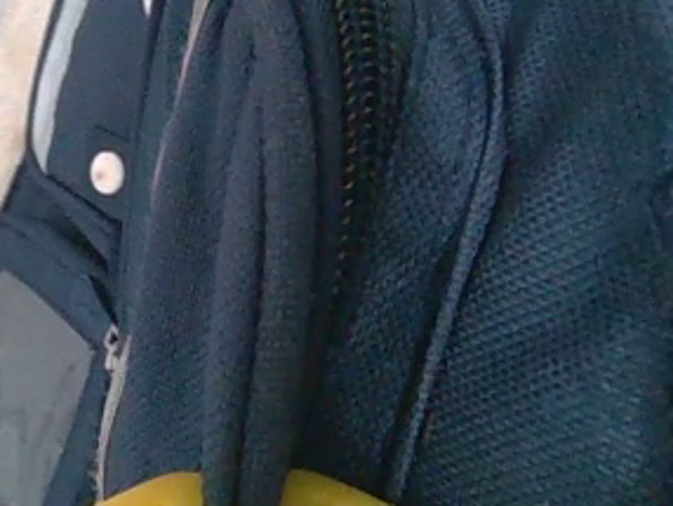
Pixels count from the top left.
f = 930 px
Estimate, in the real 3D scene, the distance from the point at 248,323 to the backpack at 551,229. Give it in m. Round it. Roughly 0.03 m.
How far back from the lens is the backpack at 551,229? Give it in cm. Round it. Approximately 9 cm.
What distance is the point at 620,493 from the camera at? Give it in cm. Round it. Roughly 9 cm from the viewpoint.
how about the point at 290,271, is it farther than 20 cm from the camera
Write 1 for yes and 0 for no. 0
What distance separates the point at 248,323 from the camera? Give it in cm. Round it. 9 cm.
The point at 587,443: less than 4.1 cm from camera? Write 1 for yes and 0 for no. 0
